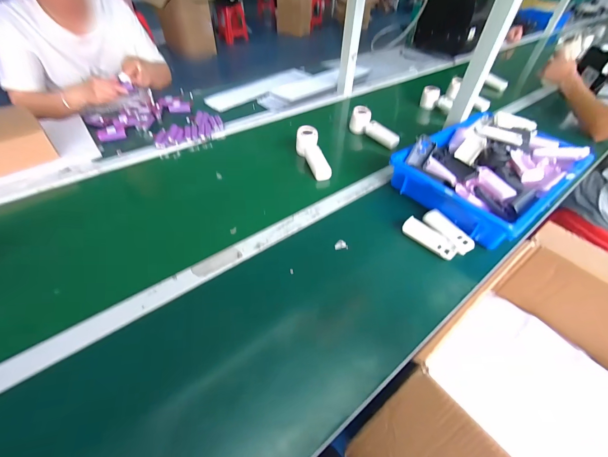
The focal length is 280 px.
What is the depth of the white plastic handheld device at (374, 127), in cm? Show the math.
Opposite edges: (350, 116), (399, 137)
Actual size ~ 15.9 cm
Apparent size = sqrt((399 - 350)**2 + (137 - 116)**2) = 53 px
Distance from the camera = focal length * actual size / apparent size = 280 * 15.9 / 53 = 84.0 cm
